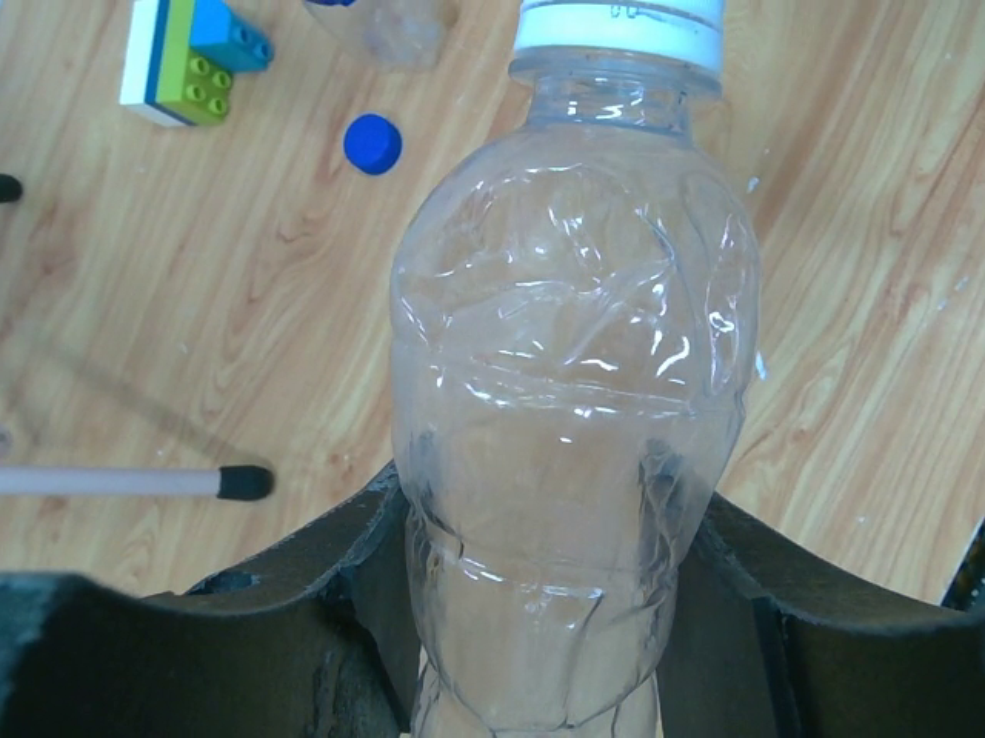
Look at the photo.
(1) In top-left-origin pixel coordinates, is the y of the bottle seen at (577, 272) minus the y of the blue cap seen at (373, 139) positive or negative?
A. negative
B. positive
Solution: B.
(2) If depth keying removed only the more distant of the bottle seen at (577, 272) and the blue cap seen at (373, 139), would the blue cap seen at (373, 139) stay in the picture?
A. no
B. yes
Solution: A.
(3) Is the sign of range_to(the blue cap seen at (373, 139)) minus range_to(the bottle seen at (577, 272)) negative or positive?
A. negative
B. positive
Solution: B.
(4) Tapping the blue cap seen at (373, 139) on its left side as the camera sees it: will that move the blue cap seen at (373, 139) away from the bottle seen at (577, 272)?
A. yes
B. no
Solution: B.
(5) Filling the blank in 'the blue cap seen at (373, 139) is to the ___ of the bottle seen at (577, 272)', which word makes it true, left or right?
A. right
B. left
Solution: B.
